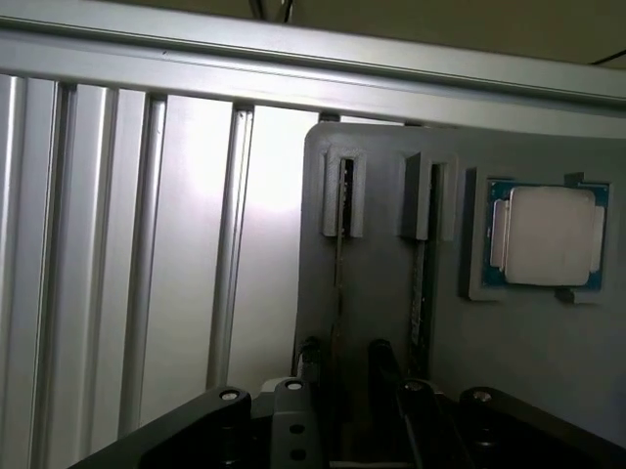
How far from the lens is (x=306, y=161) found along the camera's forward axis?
17.2 centimetres

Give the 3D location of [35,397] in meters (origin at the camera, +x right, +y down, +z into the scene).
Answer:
(-0.128, 0.074, 0.177)

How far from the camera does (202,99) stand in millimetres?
175

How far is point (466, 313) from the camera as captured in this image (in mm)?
174

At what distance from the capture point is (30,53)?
0.169m

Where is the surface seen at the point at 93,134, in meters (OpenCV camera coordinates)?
(-0.100, -0.048, 0.174)

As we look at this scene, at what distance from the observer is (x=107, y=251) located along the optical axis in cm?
17.7

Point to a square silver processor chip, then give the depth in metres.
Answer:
(544,235), 0.161 metres

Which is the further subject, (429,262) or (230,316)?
(230,316)

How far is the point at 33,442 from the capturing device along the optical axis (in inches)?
7.06

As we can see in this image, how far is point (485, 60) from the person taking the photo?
6.98 inches

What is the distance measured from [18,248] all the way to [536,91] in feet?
0.826

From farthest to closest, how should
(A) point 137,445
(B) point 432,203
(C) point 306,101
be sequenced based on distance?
(C) point 306,101
(B) point 432,203
(A) point 137,445

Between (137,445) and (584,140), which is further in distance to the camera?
(584,140)

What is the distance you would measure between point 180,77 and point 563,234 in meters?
0.181

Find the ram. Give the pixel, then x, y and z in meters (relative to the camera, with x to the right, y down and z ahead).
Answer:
(338, 278), at (0.012, 0.017, 0.168)

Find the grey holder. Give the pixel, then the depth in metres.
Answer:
(378, 293), 0.172 metres

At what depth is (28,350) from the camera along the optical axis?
177 mm

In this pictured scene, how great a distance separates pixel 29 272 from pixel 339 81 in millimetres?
167
